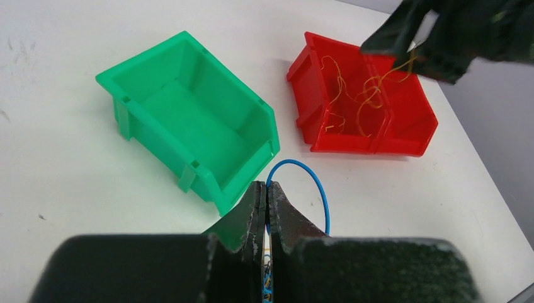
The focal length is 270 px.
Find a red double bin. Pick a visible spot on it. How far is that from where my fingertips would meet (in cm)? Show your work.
Where the fingertips would meet: at (267, 188), depth ≈ 14.9 cm
Red double bin: at (407, 116), depth ≈ 51.8 cm
Forward = object depth − fingertip depth = 51.8 − 14.9 = 36.9 cm
Right of the fingertips ≈ 26.2 cm
Down from the fingertips ≈ -9.1 cm
Straight-line distance = √(forward² + right² + down²) = √(36.9² + 26.2² + (-9.1)²) = 46.2 cm
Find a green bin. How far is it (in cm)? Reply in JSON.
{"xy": [189, 110], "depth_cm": 36.5}
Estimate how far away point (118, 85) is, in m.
0.257
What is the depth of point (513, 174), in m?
0.613
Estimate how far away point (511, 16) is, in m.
0.224
